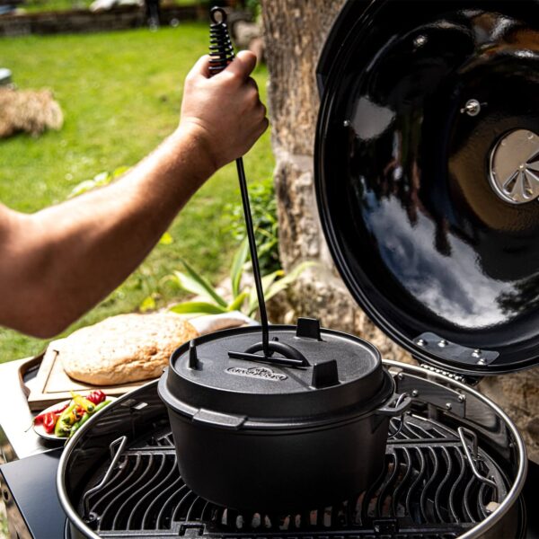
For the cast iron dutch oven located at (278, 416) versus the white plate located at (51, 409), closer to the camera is the cast iron dutch oven.
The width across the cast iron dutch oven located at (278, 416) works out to 0.28 m.
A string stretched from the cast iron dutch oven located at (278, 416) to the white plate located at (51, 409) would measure 0.56 m.
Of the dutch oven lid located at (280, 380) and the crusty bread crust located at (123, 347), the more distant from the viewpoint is the crusty bread crust.
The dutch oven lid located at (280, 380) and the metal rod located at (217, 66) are 0.39 m apart.
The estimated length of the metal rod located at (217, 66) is 0.43 m.
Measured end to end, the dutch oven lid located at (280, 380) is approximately 0.27 m.
